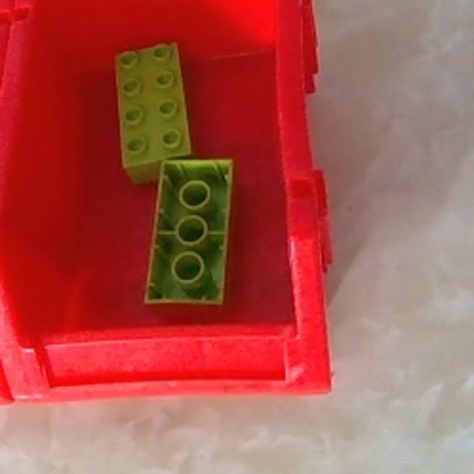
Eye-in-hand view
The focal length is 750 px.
[request] Any idea how wide the lime green lego at 187,271 is?
[reply] 31 mm
[request] How long does the lime green lego at 187,271 measure from end to end?
[reply] 61 mm
